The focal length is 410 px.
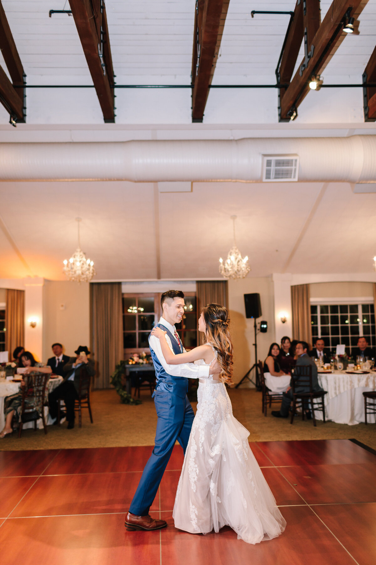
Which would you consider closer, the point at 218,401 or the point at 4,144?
the point at 218,401

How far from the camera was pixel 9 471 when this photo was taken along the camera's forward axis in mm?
4359

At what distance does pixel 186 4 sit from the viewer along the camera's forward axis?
13.6 feet

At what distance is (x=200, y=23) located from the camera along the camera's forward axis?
12.5 ft

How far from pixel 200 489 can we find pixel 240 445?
1.34 feet

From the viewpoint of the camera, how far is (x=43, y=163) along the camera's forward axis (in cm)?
499

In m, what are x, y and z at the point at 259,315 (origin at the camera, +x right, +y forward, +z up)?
(1.78, 10.12, -0.81)

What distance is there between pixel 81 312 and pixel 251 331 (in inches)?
180

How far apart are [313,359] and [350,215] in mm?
2894

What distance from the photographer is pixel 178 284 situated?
37.3ft

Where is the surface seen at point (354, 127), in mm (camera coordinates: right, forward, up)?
(2104, 5180, 1953)

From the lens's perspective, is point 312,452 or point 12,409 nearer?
point 312,452

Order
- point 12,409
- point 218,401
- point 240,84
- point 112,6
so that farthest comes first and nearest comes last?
point 12,409 → point 240,84 → point 112,6 → point 218,401

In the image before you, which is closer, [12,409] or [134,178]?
[134,178]

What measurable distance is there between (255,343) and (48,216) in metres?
5.77

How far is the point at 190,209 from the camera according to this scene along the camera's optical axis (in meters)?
7.72

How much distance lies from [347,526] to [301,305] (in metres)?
8.05

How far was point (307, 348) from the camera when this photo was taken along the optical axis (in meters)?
7.12

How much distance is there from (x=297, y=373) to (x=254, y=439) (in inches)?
55.6

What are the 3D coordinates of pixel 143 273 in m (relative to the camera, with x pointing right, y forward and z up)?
(-1.14, 10.42, 0.23)

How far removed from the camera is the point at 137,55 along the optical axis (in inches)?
184

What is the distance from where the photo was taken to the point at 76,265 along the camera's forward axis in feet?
24.2

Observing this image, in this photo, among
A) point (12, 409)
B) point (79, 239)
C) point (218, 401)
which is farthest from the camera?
point (79, 239)
